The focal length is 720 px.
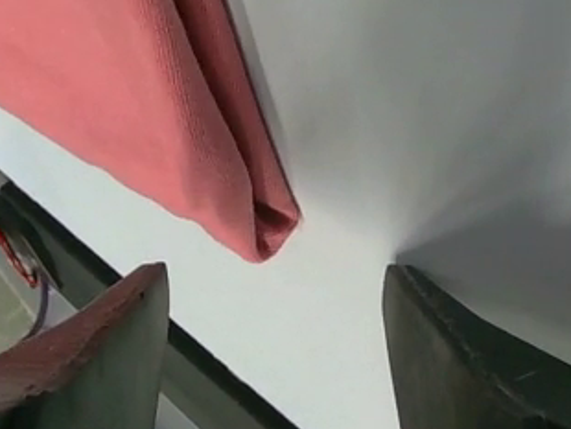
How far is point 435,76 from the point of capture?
4.38 inches

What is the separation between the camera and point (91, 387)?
9.2 cm

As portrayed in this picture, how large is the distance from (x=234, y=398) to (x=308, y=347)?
125 mm

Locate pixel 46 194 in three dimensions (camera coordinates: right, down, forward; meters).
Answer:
(-0.136, -0.012, 0.410)

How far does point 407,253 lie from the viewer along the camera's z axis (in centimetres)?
15.4

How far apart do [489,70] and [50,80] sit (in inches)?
5.25

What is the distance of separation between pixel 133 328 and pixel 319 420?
0.190 metres

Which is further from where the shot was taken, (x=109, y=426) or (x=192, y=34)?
(x=192, y=34)

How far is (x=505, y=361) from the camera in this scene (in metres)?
0.094

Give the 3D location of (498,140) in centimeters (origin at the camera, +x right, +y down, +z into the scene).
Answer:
(3.3, -1.1, 11.1)

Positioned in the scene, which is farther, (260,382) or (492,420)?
(260,382)

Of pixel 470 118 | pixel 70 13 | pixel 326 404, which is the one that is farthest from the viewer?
pixel 326 404

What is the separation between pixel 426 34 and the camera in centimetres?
10.6

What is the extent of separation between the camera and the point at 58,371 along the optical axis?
88mm

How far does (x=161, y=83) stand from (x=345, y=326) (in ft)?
0.316

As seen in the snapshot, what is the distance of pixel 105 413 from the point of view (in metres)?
0.099

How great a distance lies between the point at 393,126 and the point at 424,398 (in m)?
0.047

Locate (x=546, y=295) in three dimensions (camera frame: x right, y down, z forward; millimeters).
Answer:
(46, 14, 128)

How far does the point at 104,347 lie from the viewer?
10.0 cm

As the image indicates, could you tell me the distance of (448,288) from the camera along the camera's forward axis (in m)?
0.151

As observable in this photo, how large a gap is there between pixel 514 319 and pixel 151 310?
69 mm

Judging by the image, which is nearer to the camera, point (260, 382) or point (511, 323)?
point (511, 323)

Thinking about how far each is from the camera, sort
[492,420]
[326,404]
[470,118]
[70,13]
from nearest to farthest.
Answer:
[492,420]
[470,118]
[70,13]
[326,404]
